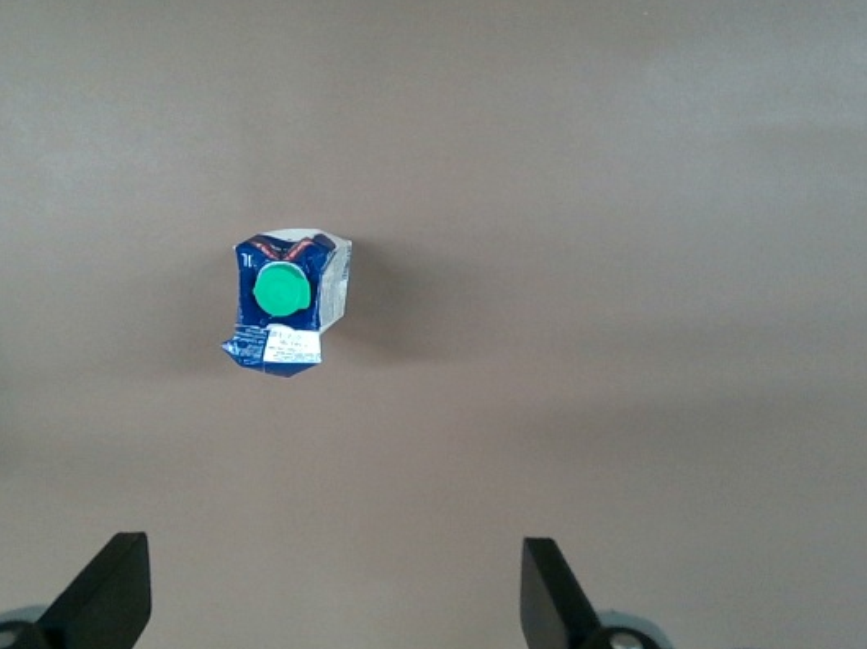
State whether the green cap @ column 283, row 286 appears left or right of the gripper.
left
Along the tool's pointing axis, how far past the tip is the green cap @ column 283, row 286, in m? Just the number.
0.228
